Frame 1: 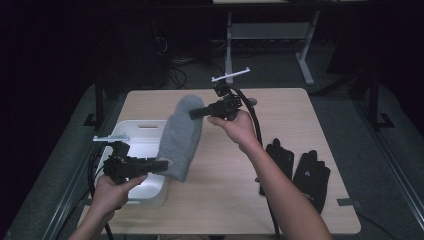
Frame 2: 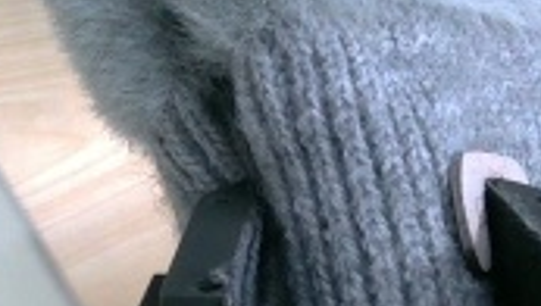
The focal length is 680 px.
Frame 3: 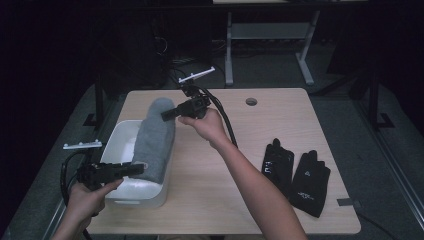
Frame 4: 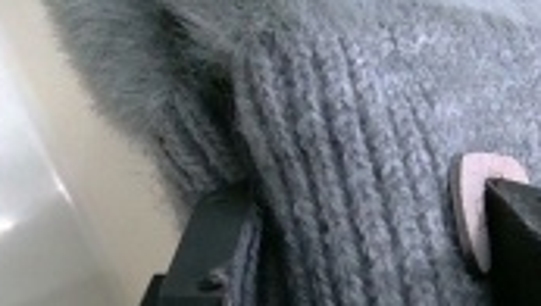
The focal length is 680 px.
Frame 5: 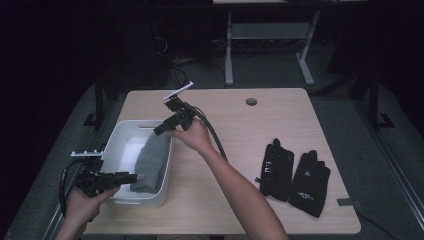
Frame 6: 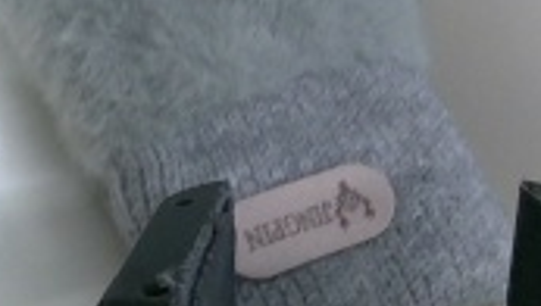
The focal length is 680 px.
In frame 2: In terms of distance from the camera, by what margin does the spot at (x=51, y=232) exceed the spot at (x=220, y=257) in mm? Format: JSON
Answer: {"value_mm": 185}
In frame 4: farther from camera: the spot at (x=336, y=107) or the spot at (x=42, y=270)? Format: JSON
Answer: {"value": "spot at (x=42, y=270)"}
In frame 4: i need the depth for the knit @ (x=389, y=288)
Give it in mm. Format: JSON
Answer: {"value_mm": 86}
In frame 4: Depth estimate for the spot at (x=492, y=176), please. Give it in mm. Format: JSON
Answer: {"value_mm": 94}
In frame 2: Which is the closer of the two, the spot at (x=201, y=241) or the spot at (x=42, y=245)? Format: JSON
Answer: {"value": "spot at (x=201, y=241)"}
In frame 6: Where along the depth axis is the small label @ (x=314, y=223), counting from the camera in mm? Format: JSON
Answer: {"value_mm": 135}
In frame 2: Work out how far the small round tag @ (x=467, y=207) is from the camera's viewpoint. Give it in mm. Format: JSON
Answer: {"value_mm": 90}
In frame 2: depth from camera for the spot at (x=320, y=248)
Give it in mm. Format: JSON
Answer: {"value_mm": 89}
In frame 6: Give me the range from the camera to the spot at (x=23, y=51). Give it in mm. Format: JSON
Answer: {"value_mm": 151}
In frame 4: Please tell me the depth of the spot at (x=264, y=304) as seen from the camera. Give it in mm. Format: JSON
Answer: {"value_mm": 90}
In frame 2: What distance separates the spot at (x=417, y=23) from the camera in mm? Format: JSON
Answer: {"value_mm": 103}
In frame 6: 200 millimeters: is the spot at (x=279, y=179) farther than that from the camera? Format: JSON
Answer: {"value": false}
